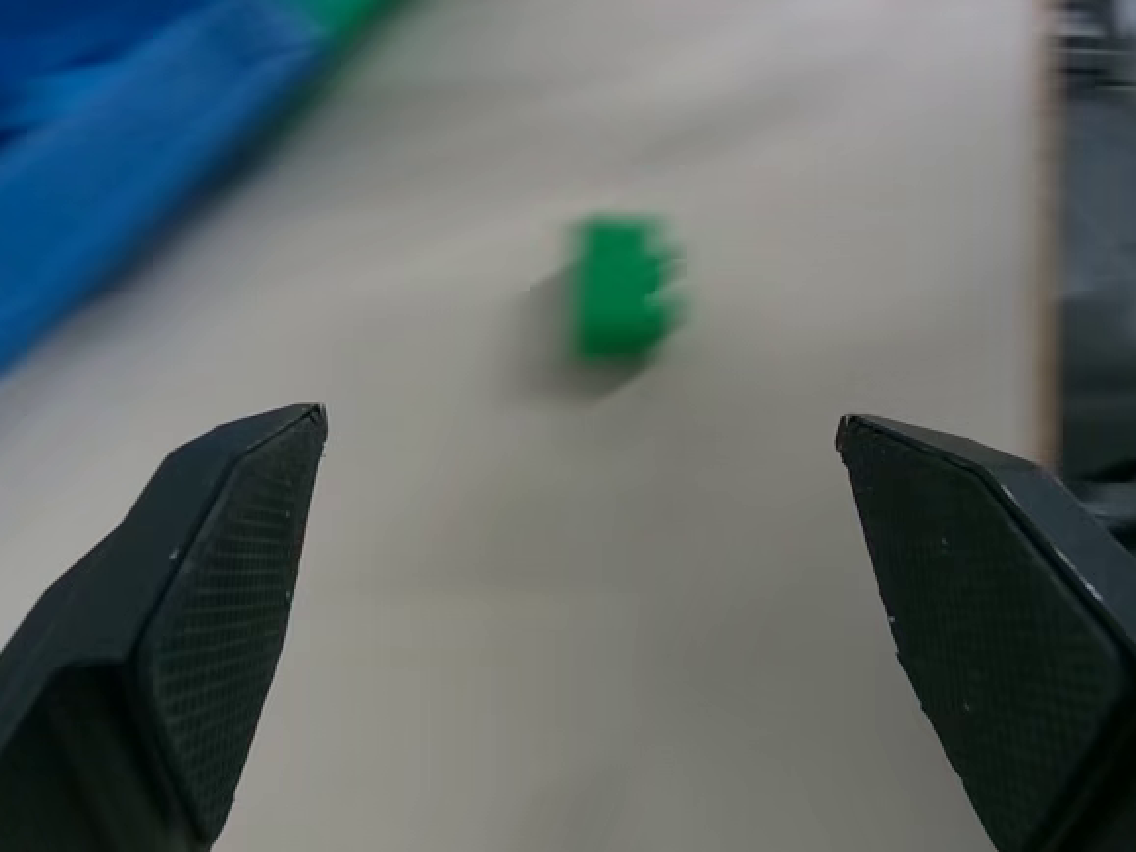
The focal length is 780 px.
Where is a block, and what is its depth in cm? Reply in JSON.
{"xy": [626, 285], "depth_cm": 17.1}
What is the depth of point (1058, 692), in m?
0.06
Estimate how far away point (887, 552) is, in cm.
8.9
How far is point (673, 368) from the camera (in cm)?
17.6
